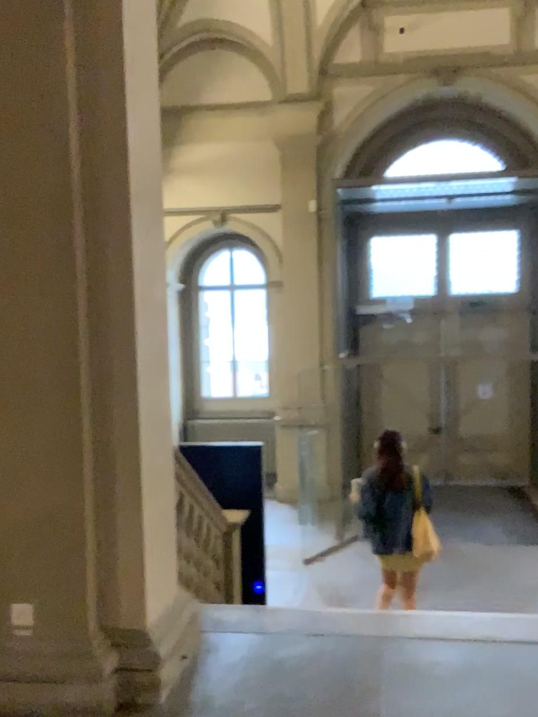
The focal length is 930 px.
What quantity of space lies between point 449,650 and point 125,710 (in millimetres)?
1522

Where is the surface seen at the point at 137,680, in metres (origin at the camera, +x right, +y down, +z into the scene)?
(-0.52, 1.27, 3.59)

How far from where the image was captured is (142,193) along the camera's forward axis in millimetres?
3663

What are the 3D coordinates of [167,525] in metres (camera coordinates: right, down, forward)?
(-0.42, 0.70, 3.86)

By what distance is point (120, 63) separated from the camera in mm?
3624

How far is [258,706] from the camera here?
354cm

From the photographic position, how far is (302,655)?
4.11 m

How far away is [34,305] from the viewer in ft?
11.6

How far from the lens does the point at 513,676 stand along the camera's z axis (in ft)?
12.6

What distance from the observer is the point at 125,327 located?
11.9 ft

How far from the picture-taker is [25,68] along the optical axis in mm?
3499

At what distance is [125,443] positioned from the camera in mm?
3639

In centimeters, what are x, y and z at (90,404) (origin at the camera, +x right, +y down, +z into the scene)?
(-69, 18, 357)
